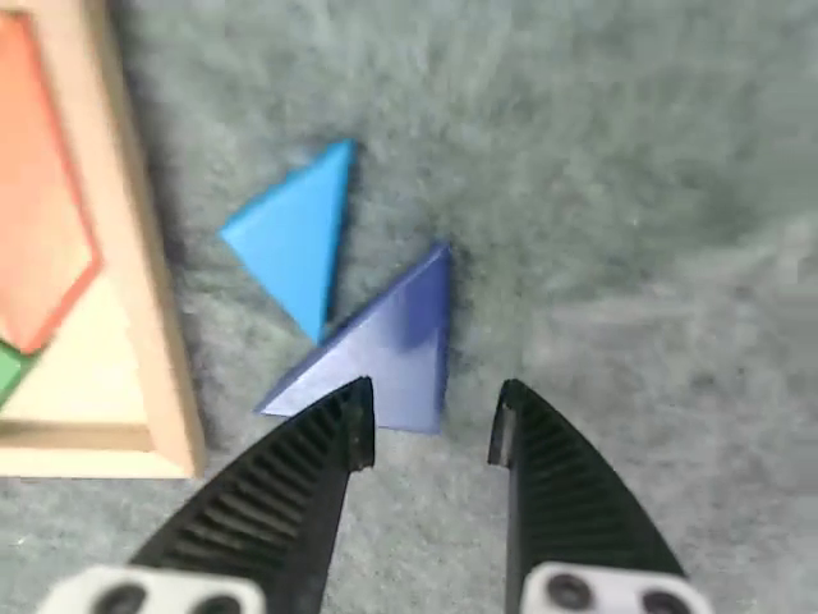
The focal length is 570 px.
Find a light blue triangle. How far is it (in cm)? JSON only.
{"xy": [285, 233], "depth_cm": 12.1}
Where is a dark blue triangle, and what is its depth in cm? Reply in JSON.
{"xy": [396, 342], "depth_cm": 13.3}
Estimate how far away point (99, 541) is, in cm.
18.4
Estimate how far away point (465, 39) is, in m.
0.11
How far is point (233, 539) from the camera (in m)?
0.08
